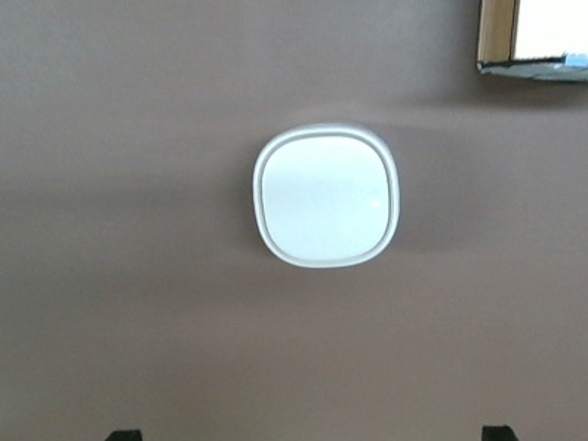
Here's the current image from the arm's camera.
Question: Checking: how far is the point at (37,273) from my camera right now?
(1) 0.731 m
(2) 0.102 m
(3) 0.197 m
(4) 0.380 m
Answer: (1)

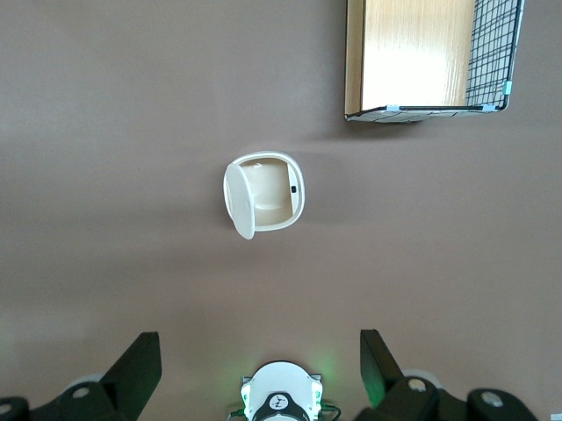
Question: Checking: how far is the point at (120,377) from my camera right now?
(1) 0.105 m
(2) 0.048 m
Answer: (1)

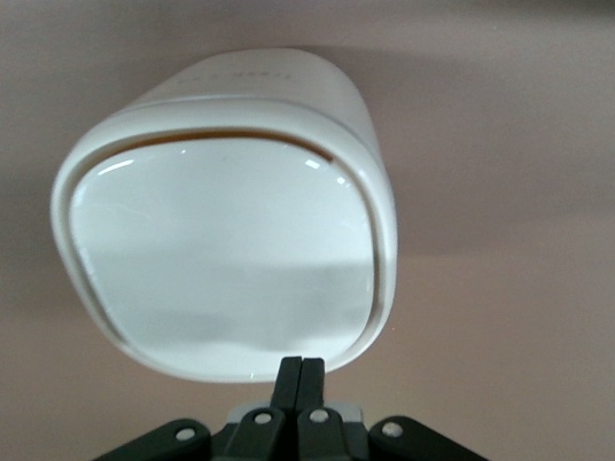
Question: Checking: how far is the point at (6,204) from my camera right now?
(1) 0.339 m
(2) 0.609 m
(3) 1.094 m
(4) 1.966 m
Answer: (1)

